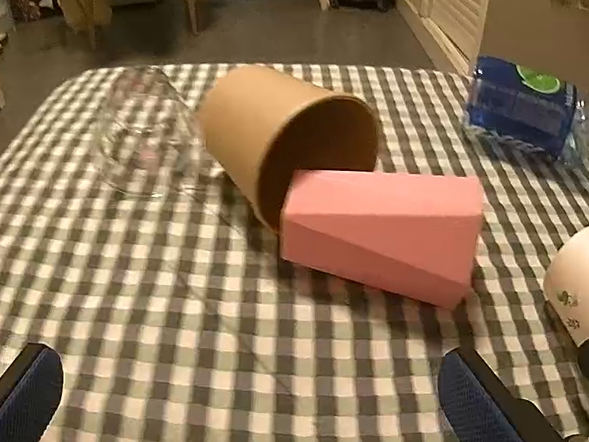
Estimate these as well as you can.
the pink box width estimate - 2.2 inches.
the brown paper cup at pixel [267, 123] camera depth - 9.2 inches.
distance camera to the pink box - 8.2 inches.
